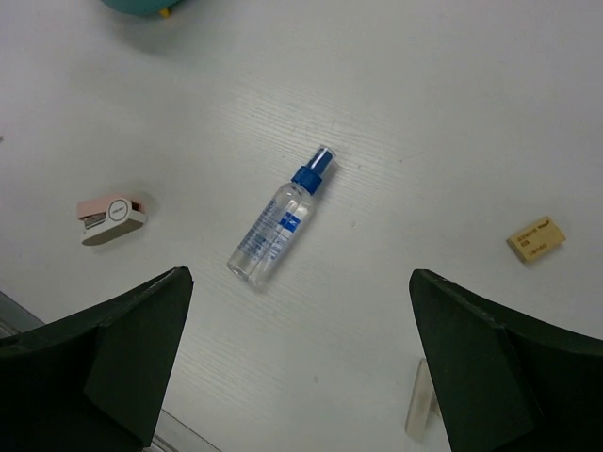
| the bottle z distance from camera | 311 mm. |
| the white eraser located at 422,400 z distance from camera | 275 mm. |
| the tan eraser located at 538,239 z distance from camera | 274 mm. |
